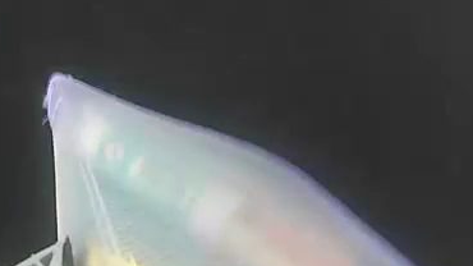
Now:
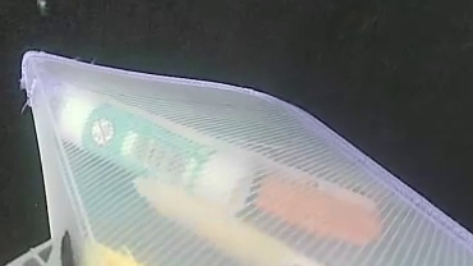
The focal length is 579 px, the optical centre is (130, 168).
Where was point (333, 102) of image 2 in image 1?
[208, 108]
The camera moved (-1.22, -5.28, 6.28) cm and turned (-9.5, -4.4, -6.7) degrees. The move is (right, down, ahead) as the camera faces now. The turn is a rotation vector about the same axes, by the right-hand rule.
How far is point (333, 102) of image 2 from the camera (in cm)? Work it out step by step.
Match in image 1: (208, 108)
Lens distortion: small
Without the rotation = (208, 108) rotated by (9.5, 4.4, 6.7) degrees = (270, 20)
Disparity in y = 20 − 102 = -82 px
Pixels from centre = 20 − 168 = -148 px
Depth = (focal length × move down − pixels from centre × move ahead) / disparity = (579 × (-5.28) − (-148) × 6.28) / (-82) = (-3057.12 − (-929.44)) / (-82) = -2127.68 / (-82) = 25.9 cm
